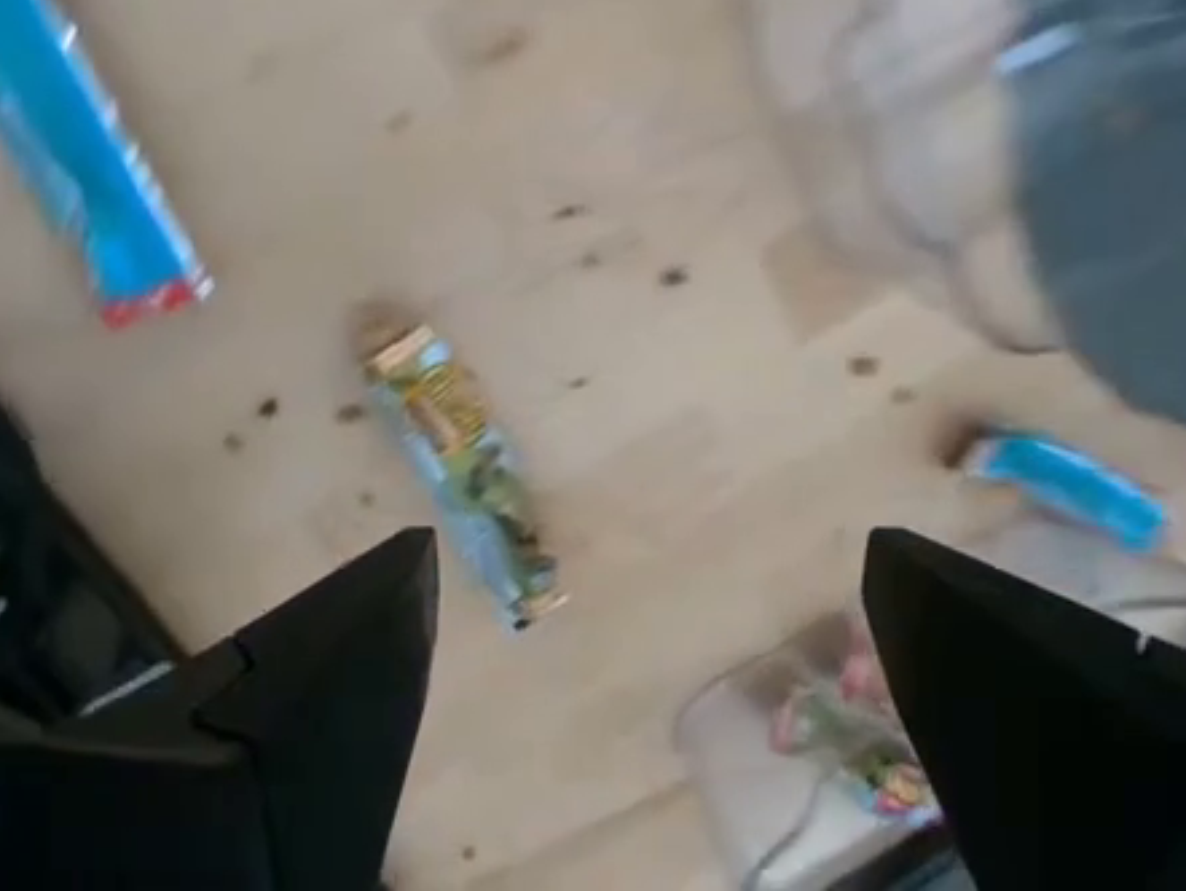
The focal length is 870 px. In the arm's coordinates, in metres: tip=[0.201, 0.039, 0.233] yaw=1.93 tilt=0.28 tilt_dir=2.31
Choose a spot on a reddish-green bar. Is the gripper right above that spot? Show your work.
Reddish-green bar: at (468, 473)
Going straight down, the gripper lands at: (432, 304)
Offset right in the image ≈ 0.010 m
Offset up in the image ≈ -0.066 m
Image right, in the arm's axes = (cos(yaw), sin(yaw)) = (cos(1.93), sin(1.93)) = (-0.352, 0.936)
Image up, in the arm's axes = (-sin(yaw), cos(yaw)) = (-0.936, -0.352)
Move = offset right · image right + offset up · image up = 0.010 · (-0.352, 0.936) + (-0.066) · (-0.936, -0.352) = (0.058, 0.033) m
New position = tip + move = (0.201, 0.039) + (0.058, 0.033) = (0.259, 0.072) m
Length of the move = √(0.058² + 0.033²) = 0.067 m
Lined up (within 0.02 m)? 0.067 ≥ 0.02, so no
